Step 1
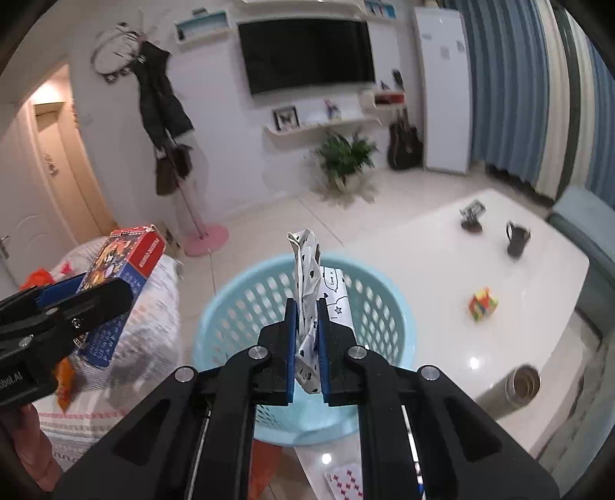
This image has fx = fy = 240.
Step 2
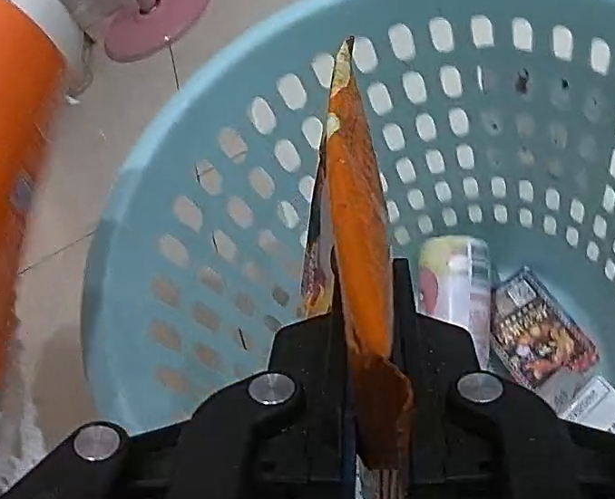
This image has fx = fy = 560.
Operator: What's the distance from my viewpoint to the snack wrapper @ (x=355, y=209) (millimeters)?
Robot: ~92 mm
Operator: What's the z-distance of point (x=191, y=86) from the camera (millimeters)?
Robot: ~248 mm
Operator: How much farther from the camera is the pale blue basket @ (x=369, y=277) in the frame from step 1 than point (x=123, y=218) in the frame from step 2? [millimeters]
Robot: 95 mm
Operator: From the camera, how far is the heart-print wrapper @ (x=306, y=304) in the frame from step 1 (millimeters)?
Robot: ~107 mm
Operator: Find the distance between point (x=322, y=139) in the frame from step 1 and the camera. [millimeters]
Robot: ~1807 mm
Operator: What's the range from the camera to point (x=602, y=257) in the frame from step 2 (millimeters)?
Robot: ~316 mm
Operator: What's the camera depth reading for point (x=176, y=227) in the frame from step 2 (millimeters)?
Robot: ~248 mm
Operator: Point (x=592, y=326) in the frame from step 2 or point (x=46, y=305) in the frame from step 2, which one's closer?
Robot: Point (x=592, y=326) in the frame from step 2
